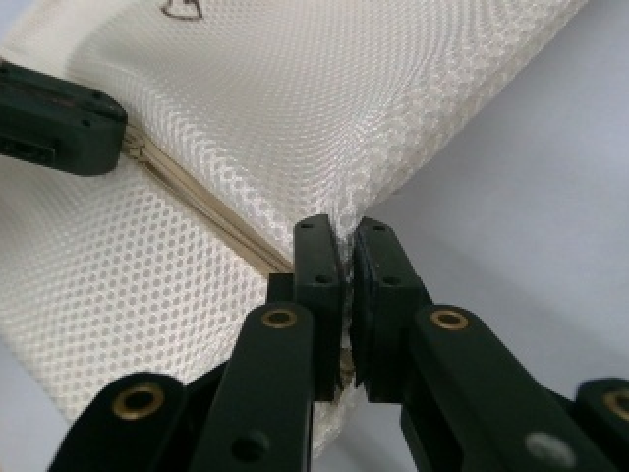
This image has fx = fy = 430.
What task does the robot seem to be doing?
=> It seems to be opening or closing the zipper on a mesh bag, with one gripper holding the bag's edge and another at the zipper.
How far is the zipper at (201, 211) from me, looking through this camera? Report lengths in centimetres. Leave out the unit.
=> 14.5
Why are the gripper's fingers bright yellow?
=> The gripper's fingers aren't yellow; they are black.
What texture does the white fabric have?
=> A mesh with small holes
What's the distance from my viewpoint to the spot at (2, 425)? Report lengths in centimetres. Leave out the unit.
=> 18.4
